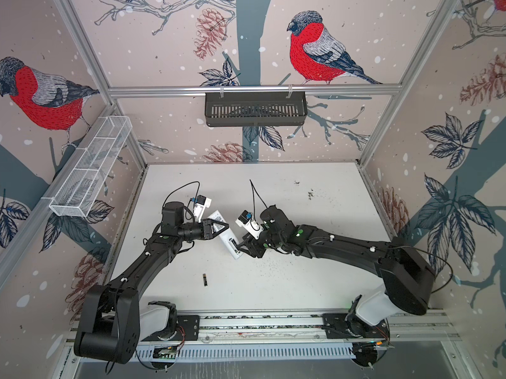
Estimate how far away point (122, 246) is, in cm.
95.1
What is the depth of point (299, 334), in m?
0.736
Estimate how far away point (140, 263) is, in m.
0.528
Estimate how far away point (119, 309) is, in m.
0.418
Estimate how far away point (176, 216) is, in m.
0.687
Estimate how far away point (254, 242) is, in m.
0.721
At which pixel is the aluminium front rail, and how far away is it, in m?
(246, 327), 0.761 m
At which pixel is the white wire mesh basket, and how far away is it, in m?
(80, 192), 0.732 m
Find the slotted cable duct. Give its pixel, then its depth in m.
(184, 352), 0.711 m
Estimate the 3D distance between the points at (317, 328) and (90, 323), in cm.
66.4
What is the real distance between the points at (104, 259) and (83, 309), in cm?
60.4
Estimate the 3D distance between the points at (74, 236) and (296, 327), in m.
0.812
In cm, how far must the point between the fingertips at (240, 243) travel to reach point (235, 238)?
2.7
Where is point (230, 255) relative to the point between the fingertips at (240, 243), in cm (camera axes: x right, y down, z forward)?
-3.3, 3.7, -1.4
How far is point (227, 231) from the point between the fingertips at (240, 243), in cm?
6.5
